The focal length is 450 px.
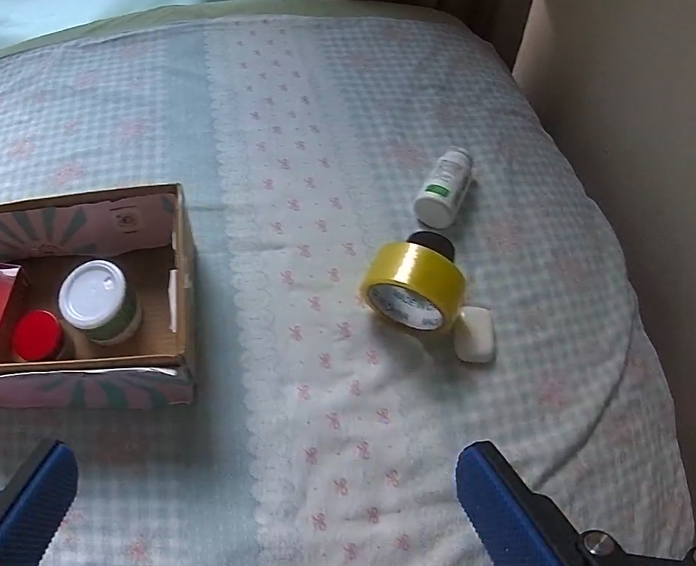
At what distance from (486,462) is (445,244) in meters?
0.376

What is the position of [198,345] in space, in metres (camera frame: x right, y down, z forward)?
(-0.144, 0.061, 0.420)

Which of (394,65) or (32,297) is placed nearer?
(32,297)

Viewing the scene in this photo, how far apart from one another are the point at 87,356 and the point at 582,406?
0.525 m

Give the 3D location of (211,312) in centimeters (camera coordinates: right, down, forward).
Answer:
(-13.7, 2.9, 44.0)

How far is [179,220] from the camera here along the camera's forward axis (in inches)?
14.41

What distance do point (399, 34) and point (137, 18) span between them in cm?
47.3

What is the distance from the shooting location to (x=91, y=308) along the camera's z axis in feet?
1.183

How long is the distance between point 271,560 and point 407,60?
0.709 meters

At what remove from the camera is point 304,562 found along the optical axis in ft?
1.098

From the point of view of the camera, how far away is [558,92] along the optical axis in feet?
2.673

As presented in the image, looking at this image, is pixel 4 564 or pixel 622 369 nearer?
pixel 4 564

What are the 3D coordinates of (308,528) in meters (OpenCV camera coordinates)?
(-0.028, 0.212, 0.351)

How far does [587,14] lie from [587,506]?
812 millimetres

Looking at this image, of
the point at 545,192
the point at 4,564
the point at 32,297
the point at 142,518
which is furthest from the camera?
the point at 545,192

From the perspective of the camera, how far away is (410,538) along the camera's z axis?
1.173ft

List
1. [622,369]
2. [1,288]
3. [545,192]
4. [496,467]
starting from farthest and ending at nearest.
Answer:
[545,192] → [622,369] → [1,288] → [496,467]

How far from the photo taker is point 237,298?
450 mm

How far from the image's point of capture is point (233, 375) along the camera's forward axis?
412 mm

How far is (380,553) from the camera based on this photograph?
34.8 cm

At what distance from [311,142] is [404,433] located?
0.366 metres

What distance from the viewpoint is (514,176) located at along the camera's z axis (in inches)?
22.98

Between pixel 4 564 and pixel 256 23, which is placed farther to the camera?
pixel 256 23
